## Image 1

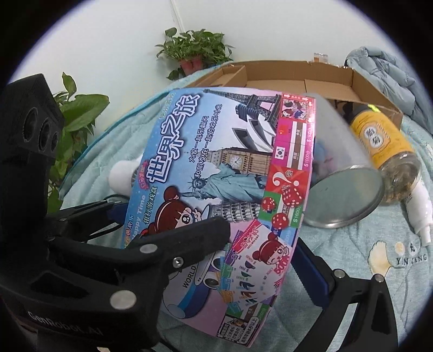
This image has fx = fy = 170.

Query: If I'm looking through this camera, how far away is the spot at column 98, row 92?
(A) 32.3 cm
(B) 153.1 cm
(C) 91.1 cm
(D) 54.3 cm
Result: D
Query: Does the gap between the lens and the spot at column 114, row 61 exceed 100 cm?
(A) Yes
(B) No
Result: B
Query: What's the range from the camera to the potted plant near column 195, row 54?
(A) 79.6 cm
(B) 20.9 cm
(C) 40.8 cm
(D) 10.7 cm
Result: A
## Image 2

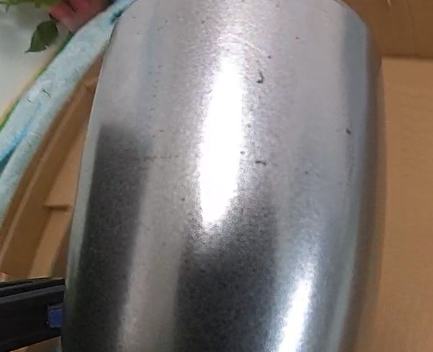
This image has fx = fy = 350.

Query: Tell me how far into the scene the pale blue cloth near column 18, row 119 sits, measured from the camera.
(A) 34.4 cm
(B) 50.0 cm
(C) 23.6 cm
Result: B
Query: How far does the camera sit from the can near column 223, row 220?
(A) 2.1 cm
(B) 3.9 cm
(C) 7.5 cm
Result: C
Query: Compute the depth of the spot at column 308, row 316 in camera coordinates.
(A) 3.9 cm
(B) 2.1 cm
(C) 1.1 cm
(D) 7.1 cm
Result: D
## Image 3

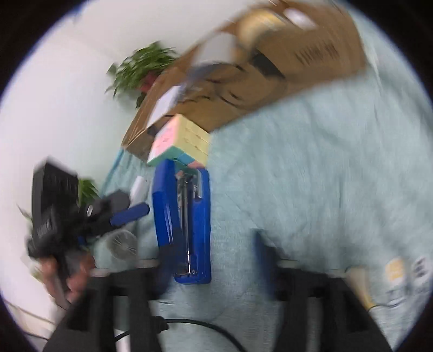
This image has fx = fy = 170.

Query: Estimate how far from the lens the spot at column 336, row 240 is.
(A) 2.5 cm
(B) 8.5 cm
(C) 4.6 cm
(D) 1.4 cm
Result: B
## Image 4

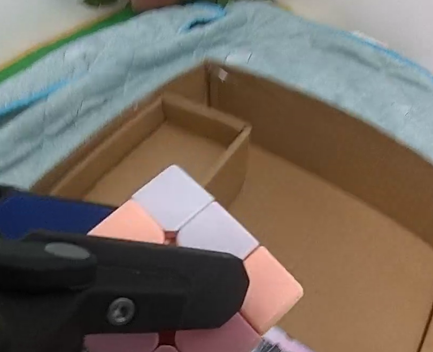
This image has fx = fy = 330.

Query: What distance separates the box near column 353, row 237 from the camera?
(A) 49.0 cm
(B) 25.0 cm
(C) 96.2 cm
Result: B
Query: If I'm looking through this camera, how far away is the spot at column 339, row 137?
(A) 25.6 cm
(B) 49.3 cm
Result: A
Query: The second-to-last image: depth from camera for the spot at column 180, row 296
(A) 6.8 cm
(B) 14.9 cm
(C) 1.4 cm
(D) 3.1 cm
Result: B
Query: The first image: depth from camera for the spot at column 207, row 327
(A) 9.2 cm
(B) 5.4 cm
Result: A
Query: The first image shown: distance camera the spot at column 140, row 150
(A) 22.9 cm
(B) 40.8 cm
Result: B
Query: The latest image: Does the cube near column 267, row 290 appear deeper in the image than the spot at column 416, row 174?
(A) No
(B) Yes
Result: A
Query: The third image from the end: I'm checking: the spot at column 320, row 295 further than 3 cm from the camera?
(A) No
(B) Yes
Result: B
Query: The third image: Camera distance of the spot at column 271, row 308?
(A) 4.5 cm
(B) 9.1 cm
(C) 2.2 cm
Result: B
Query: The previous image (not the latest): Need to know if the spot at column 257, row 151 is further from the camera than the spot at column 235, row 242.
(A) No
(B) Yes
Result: B
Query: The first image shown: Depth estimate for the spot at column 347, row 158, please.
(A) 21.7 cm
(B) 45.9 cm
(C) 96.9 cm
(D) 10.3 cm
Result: D
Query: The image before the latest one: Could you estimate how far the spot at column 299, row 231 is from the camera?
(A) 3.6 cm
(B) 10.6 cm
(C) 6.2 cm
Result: B
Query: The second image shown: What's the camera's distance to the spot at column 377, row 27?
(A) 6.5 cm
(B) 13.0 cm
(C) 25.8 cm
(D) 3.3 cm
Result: C
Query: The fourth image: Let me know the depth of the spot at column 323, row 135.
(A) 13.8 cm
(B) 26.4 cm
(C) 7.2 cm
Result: B
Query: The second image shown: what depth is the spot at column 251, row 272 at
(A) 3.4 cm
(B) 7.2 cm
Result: B
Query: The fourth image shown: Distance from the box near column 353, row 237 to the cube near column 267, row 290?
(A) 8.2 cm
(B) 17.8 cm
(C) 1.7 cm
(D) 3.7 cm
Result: B
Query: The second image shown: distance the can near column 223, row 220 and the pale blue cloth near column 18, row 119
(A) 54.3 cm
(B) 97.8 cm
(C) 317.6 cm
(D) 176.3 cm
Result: A
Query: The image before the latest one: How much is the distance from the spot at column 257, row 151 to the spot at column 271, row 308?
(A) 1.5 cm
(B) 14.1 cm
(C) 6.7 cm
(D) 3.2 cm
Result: B
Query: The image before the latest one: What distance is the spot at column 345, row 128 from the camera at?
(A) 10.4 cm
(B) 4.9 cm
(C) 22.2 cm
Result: A
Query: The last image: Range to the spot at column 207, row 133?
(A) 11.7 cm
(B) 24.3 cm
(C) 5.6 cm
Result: B
